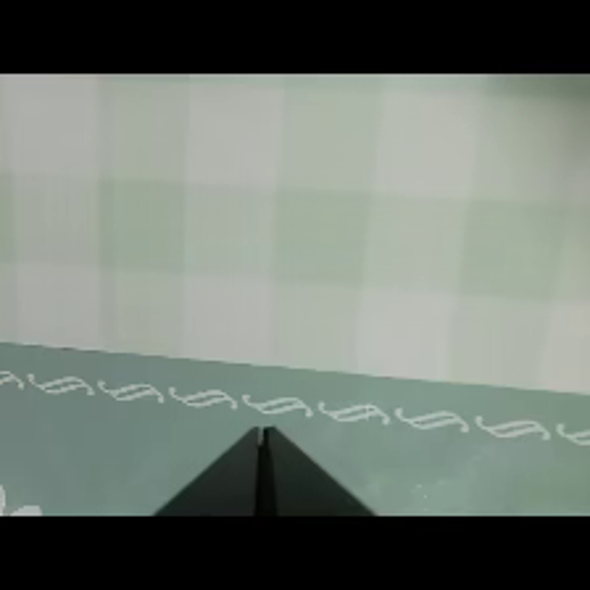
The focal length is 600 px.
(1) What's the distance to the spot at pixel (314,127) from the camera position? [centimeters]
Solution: 26.1
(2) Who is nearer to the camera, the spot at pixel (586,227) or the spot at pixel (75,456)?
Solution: spot at pixel (586,227)
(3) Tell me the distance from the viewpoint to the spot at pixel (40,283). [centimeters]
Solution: 29.4
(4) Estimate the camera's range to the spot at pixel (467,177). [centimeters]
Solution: 26.0
